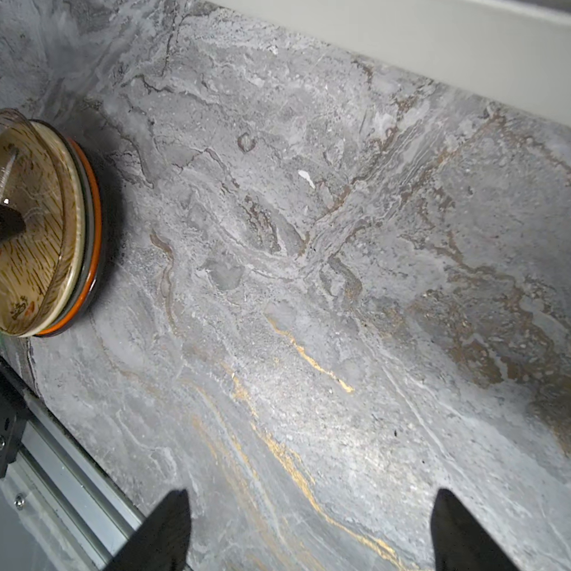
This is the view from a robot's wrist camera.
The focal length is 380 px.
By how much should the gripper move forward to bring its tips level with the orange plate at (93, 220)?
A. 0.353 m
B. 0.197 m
B.
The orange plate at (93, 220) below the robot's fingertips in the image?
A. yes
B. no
B.
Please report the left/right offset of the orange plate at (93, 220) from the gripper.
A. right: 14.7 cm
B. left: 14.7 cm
B.
